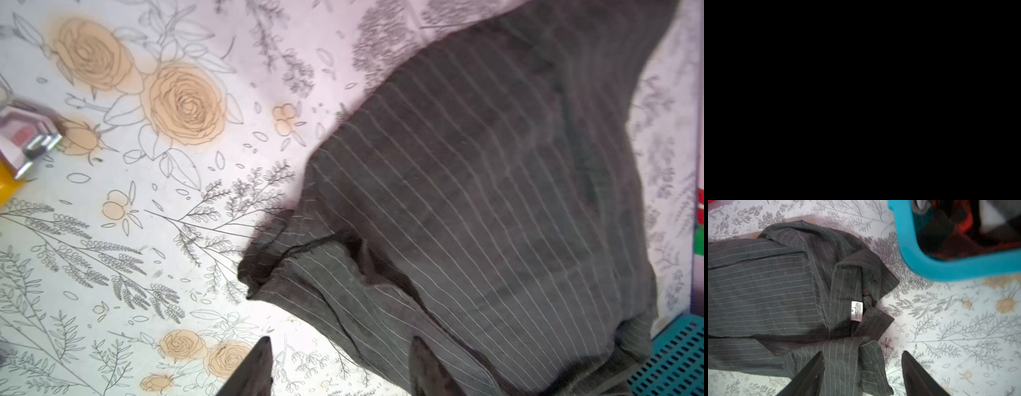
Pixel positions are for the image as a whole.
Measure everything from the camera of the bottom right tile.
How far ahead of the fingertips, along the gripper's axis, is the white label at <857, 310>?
99 mm from the fingertips.
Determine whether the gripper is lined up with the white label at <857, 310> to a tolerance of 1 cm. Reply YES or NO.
NO
